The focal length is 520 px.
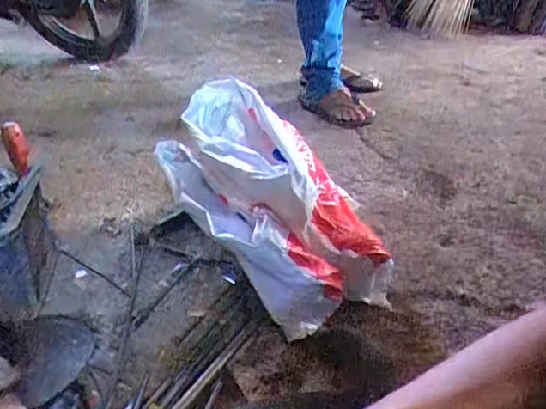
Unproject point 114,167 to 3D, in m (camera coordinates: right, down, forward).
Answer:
(-0.384, -0.091, 1.270)

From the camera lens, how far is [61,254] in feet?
3.059

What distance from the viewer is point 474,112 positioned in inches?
55.20

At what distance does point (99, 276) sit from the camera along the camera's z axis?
88.8 centimetres

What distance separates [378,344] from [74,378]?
407 mm

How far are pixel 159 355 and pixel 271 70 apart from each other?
133.6cm

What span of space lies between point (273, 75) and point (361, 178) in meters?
0.781

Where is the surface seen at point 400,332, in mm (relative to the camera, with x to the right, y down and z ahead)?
(183, 183, 753)

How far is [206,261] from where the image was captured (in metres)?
0.901

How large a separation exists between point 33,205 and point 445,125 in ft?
3.432

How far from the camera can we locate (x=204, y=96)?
1.024 meters

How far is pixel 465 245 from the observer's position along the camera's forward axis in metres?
0.949

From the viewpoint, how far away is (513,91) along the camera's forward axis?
154.1 cm

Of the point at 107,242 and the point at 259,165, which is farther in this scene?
the point at 107,242

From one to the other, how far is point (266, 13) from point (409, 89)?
1051 mm

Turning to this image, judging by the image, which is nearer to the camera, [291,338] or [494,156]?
[291,338]

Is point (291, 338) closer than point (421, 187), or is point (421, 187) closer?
point (291, 338)

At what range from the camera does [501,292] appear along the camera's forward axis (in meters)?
0.838

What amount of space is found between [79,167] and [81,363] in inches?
25.01

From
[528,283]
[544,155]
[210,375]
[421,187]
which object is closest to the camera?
[210,375]

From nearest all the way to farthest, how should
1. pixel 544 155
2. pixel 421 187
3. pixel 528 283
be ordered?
pixel 528 283 → pixel 421 187 → pixel 544 155

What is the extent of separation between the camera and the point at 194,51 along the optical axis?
1.906m

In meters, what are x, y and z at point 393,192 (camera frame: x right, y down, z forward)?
(0.260, -0.027, 1.129)
